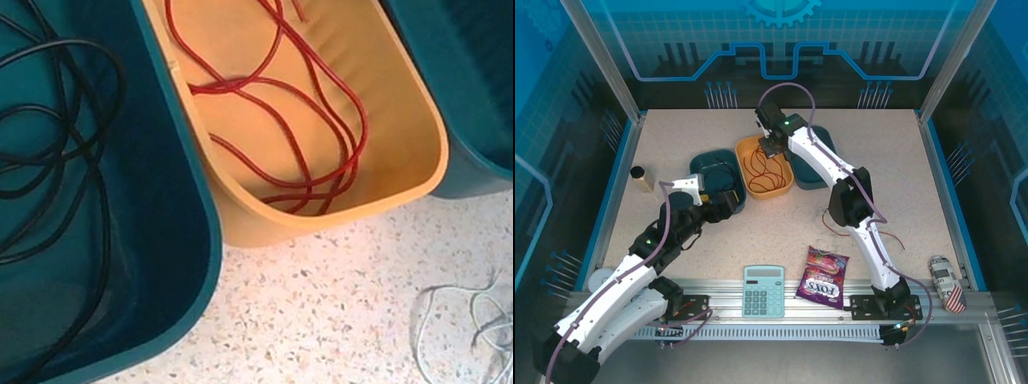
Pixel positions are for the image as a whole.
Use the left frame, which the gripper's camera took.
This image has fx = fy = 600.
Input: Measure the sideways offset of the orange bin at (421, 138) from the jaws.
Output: right 81 mm
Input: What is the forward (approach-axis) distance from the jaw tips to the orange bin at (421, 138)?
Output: 250 mm
